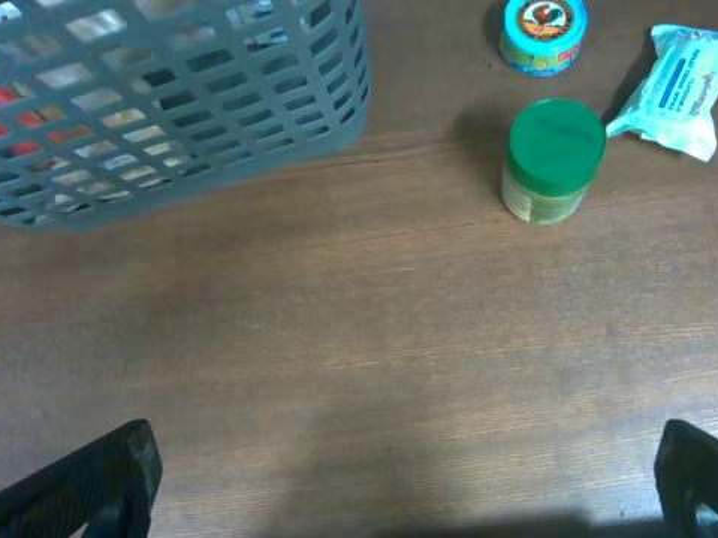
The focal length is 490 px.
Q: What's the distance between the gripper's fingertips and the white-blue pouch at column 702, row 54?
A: ~44.0 centimetres
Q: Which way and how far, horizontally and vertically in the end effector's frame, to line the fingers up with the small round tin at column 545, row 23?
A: 11.6 centimetres to the right and 9.1 centimetres up
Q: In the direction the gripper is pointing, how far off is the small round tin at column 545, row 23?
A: ~40.6 centimetres
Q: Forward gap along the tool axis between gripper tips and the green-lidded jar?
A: ~27.3 centimetres
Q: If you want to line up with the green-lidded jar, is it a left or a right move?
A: Right
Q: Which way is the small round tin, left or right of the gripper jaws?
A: Right
